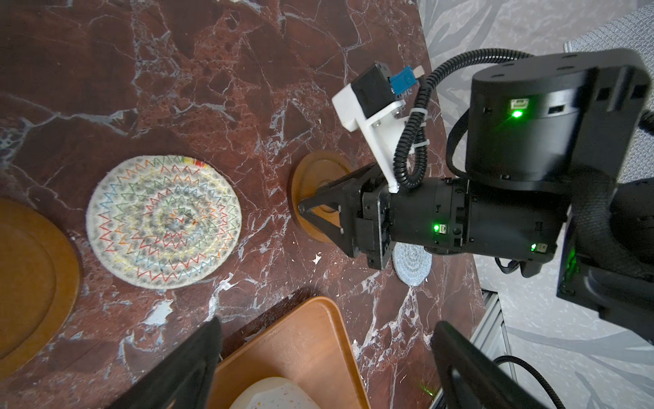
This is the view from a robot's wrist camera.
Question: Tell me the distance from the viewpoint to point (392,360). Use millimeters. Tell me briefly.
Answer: The range from the camera to point (392,360) is 344 millimeters.

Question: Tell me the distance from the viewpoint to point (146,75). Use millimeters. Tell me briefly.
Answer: The range from the camera to point (146,75) is 196 millimeters.

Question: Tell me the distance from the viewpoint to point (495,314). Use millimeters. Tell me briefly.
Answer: The range from the camera to point (495,314) is 579 millimeters.

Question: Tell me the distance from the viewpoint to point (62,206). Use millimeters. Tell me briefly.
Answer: The range from the camera to point (62,206) is 160 millimeters.

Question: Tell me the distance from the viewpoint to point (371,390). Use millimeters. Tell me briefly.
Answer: The range from the camera to point (371,390) is 314 millimeters.

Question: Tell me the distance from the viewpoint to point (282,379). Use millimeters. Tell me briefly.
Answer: The range from the camera to point (282,379) is 216 millimeters.

